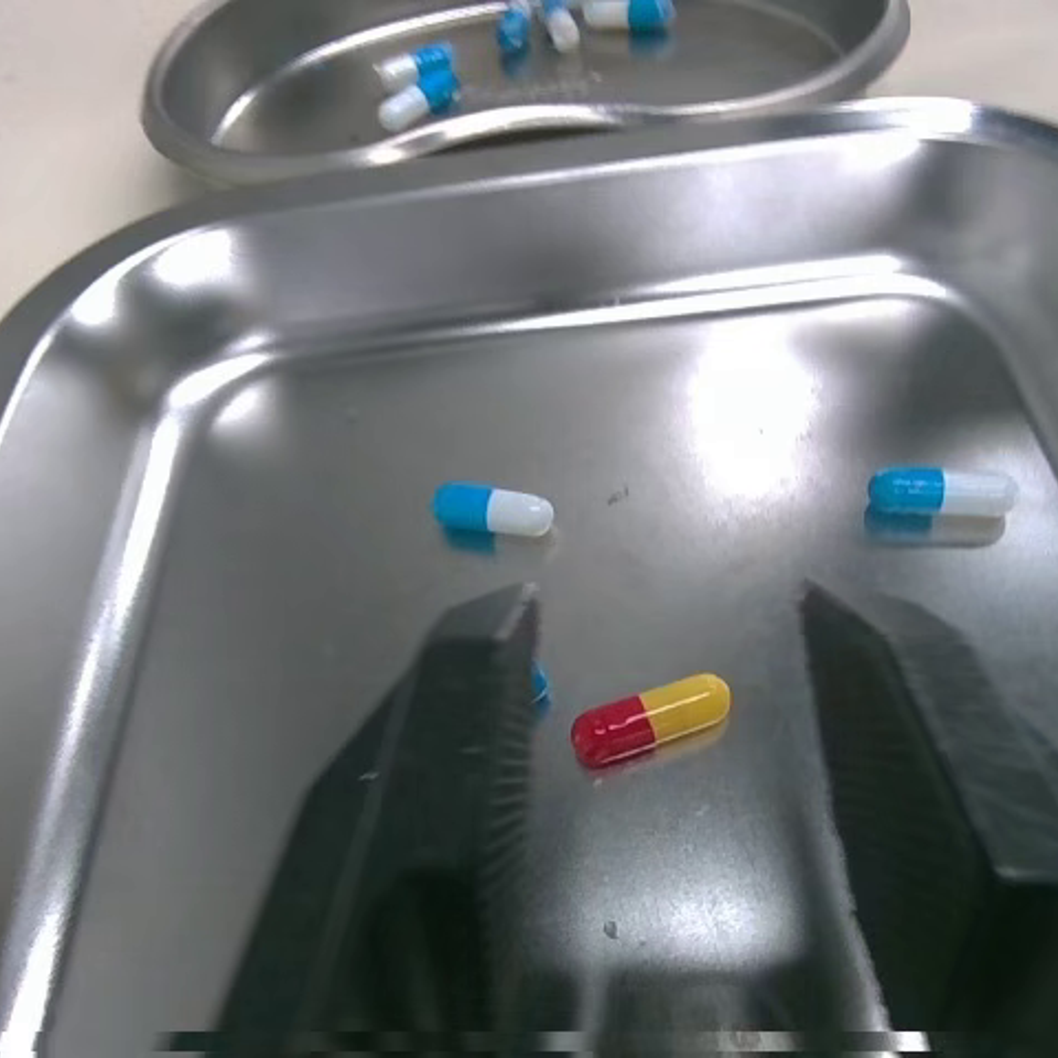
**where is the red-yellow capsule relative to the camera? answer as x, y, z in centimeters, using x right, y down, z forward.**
[0.7, 2.7, 12.3]

